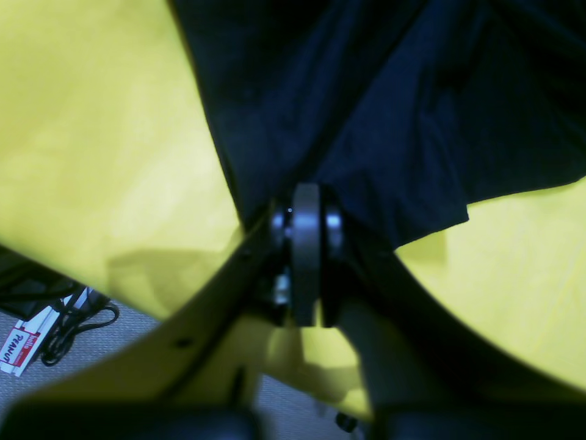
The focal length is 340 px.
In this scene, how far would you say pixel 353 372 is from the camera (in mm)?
190

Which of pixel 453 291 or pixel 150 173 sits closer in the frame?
pixel 150 173

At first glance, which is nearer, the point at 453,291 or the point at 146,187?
the point at 146,187

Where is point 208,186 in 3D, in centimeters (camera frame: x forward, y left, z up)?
(15.4, 3.8, 1.5)

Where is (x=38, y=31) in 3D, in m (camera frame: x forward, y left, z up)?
(0.128, 0.095, 0.070)

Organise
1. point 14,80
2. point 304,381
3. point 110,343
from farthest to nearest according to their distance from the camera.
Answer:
point 110,343 → point 304,381 → point 14,80

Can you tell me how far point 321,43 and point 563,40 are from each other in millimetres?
163

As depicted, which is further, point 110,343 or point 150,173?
point 110,343

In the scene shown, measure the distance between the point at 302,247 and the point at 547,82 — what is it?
223mm

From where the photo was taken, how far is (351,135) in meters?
0.171

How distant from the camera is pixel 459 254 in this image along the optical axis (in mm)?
206

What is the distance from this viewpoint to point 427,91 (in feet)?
0.597

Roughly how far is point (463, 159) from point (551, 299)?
14.0 cm

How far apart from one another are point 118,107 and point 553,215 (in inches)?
11.01

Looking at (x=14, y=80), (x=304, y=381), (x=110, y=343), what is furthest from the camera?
(x=110, y=343)

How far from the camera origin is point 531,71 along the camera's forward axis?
0.203 meters

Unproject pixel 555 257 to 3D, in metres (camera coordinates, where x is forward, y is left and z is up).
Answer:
(0.237, -0.195, -0.028)

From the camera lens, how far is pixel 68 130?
13.5 cm

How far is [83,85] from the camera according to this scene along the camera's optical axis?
0.442ft

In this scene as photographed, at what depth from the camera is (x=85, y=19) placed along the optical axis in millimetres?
133

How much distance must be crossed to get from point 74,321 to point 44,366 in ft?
0.374

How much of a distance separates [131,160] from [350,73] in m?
0.112

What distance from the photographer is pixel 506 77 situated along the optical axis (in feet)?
0.648
